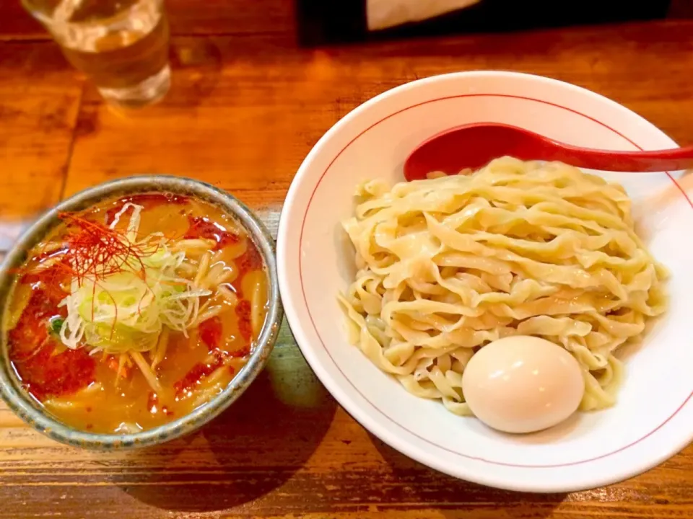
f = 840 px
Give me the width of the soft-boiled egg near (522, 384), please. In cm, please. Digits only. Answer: 4.4
